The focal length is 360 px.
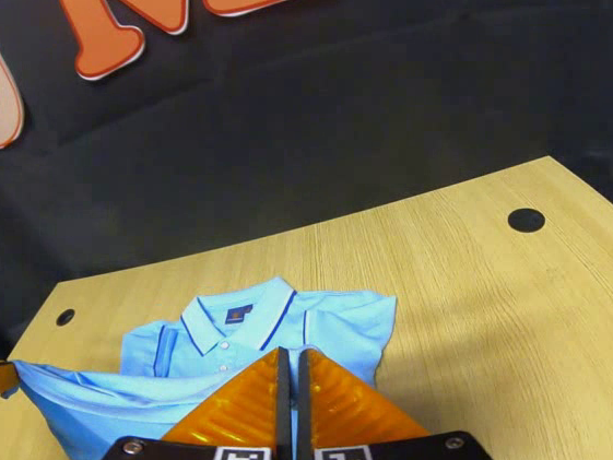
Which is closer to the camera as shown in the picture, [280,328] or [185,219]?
[280,328]

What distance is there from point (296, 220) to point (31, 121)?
45.9 cm

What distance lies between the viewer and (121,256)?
601mm

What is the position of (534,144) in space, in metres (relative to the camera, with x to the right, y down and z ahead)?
(0.367, -0.143, 0.457)

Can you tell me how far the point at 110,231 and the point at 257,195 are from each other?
11.20 inches

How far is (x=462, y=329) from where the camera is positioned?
316 millimetres

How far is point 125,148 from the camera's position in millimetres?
429

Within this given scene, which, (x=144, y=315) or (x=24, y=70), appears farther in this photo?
(x=144, y=315)

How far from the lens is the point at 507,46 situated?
33.5 centimetres

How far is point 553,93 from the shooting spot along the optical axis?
382 millimetres

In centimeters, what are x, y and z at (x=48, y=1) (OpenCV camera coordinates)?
(-31.8, -31.4, 25.0)

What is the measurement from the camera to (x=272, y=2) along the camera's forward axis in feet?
0.973

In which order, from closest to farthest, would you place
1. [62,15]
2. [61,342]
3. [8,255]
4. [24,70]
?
[62,15] < [24,70] < [61,342] < [8,255]

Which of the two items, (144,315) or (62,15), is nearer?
(62,15)

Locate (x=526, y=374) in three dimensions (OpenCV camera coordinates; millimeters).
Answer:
(199, 152, 246)

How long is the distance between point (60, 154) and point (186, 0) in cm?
32.8

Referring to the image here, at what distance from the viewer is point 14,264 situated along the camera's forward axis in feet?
1.825

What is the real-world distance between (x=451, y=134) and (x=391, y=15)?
20.4cm

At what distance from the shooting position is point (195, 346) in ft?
1.276

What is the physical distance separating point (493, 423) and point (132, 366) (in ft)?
1.350

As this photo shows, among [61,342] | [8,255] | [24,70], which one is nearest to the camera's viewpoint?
[24,70]

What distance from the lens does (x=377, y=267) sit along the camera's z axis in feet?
1.426

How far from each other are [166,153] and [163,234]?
0.181 meters
